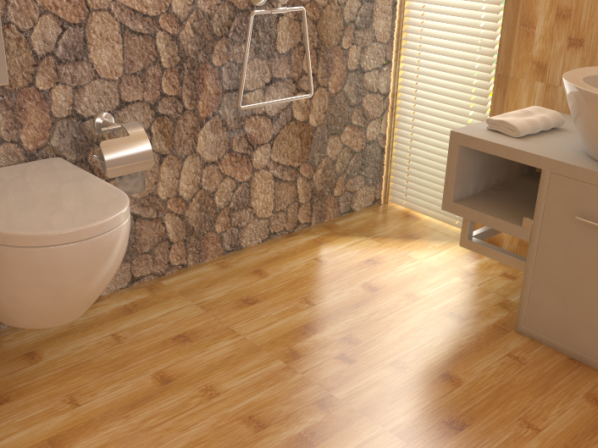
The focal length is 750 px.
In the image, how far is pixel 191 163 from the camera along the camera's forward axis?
2.50 metres

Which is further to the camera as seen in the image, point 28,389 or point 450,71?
point 450,71

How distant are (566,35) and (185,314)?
155cm

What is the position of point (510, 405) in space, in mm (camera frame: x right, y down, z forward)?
(561, 481, 1982)

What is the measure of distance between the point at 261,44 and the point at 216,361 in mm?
1082

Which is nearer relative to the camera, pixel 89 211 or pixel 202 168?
pixel 89 211

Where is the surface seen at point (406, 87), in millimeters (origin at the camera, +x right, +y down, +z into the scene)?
(442, -557, 3079)

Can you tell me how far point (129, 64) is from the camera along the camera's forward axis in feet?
7.32

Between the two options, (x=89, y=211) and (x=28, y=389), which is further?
(x=28, y=389)

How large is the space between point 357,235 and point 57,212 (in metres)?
1.45

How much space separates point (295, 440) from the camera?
1825mm

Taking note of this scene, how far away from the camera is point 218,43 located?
2.42 m

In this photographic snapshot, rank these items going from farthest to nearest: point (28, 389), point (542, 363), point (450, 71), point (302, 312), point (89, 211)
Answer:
point (450, 71), point (302, 312), point (542, 363), point (28, 389), point (89, 211)

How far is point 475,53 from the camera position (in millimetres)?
2765

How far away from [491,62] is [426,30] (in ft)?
1.07

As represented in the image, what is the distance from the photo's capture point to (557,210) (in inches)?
83.4

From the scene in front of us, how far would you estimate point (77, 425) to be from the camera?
73.0 inches

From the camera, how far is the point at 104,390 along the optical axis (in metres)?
1.99

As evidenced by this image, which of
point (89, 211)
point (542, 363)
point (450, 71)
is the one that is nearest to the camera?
point (89, 211)

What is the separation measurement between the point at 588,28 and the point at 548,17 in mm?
148

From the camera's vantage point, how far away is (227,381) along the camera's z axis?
2044mm

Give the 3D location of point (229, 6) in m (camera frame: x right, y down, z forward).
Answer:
(-0.22, -0.69, 2.41)

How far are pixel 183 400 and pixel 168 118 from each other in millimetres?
907
